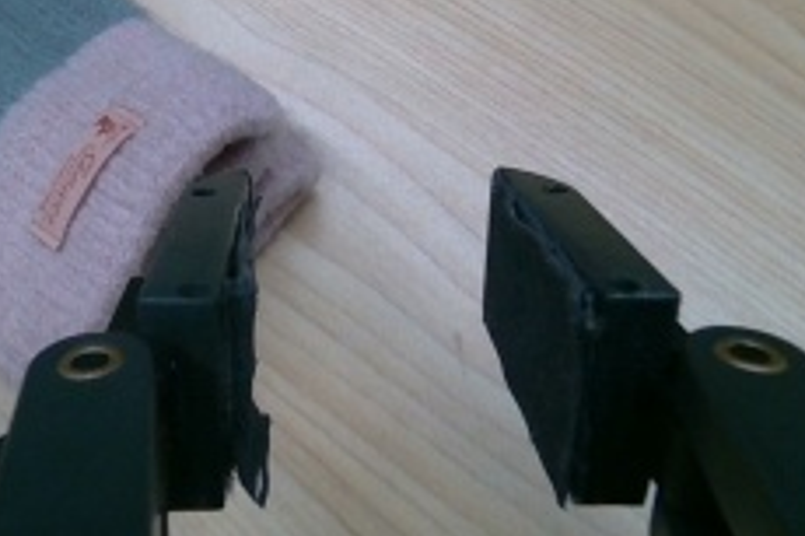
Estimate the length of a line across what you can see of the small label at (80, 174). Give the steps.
Real span: about 3.1 cm
Edges: (39, 237), (125, 109)
Span in pixels = sqrt((125 - 39)^2 + (237 - 109)^2) = 154 px
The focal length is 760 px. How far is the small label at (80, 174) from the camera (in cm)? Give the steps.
Depth = focal length * real span / span in pixels = 760 * 3.1 / 154 = 15.3 cm
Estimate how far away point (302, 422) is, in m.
0.170
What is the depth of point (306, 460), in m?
0.167
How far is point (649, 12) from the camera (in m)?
0.217
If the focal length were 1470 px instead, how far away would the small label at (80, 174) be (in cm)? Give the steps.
Depth = focal length * real span / span in pixels = 1470 * 3.1 / 154 = 29.6 cm
